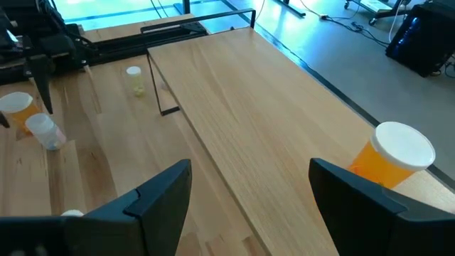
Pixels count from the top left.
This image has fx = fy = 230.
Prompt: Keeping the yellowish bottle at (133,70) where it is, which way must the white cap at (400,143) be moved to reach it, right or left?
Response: left

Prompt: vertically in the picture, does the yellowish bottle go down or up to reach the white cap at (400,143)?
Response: down

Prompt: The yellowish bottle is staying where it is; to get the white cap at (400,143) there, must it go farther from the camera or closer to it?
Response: farther

